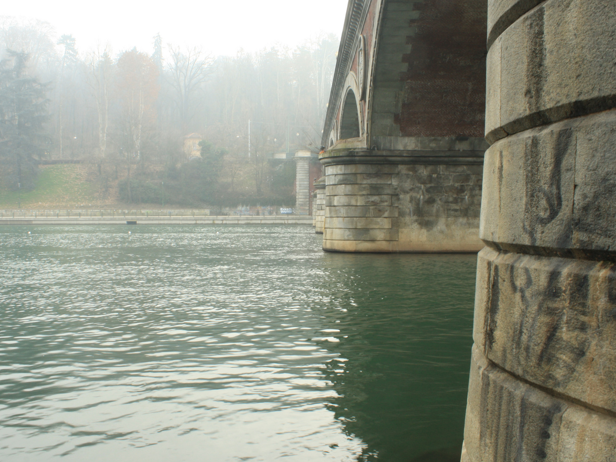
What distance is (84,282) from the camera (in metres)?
12.8

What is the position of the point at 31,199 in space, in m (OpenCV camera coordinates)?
(-30.15, -3.48, 65.05)

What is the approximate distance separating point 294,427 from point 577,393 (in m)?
2.66

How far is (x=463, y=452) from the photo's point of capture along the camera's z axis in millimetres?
3046

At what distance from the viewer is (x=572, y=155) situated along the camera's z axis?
2167 millimetres

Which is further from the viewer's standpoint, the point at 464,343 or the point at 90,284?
the point at 90,284

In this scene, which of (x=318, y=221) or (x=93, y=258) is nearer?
(x=93, y=258)

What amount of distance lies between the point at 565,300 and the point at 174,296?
9166mm

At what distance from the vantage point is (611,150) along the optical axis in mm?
2025

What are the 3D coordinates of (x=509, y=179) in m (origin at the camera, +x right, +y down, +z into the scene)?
(0.85, -0.22, 2.56)

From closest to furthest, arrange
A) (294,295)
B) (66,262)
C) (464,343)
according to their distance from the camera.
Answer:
(464,343), (294,295), (66,262)

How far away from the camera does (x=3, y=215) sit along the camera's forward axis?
5262 centimetres

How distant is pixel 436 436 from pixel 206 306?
19.2ft

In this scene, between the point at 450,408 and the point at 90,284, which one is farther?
the point at 90,284

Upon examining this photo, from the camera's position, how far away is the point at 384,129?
729 inches

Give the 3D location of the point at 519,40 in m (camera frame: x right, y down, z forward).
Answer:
(0.88, -0.79, 2.51)

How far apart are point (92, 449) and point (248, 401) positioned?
1358mm

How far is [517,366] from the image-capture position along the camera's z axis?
7.93 feet

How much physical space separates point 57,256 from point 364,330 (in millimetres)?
14364

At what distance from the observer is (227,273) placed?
46.5ft

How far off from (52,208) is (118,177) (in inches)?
381

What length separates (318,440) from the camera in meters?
4.17

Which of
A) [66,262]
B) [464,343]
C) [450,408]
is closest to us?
[450,408]
